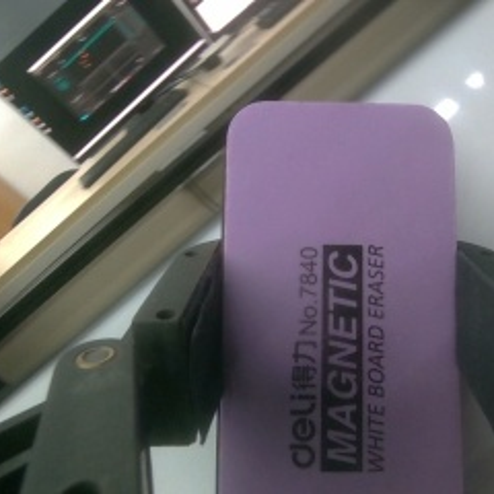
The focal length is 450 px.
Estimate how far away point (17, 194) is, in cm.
501.8
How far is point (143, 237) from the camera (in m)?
1.30
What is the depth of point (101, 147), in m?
1.71
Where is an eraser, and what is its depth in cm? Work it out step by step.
Position in the image: (338, 406)
Edge pixels: (225, 298), (453, 298)
Span in pixels = 453 - 225 = 228 px
True span ~ 4.8 cm
Distance from the camera = focal length * true span / span in pixels = 450 * 4.8 / 228 = 9.5 cm
